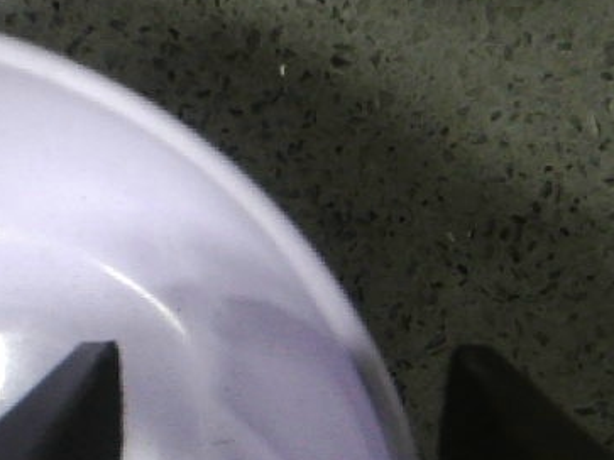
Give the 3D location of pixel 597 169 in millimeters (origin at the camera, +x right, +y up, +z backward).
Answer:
(51, 11, -148)

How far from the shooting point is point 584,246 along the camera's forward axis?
0.489 ft

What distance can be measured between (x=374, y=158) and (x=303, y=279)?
0.052m

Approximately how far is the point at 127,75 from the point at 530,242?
0.250 feet

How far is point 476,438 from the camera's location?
0.105 m

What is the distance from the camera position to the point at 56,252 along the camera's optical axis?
13.2cm

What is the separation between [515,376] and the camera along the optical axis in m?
0.108

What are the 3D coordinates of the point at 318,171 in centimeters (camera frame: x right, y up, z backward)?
(0.2, 1.0, -14.6)

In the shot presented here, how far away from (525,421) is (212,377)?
55 millimetres

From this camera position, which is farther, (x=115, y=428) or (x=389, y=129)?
(x=389, y=129)

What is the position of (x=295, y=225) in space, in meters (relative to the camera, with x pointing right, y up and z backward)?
(-0.002, 0.001, -0.147)

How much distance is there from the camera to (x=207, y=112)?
14.5 cm

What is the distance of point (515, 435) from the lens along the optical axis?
3.64 inches

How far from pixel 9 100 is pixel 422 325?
0.265ft

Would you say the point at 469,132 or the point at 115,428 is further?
the point at 469,132

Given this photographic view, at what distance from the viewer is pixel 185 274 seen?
0.128m

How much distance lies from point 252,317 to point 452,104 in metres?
0.053

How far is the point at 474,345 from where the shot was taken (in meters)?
0.120

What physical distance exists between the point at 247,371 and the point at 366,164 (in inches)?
1.67

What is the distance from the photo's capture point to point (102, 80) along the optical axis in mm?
94
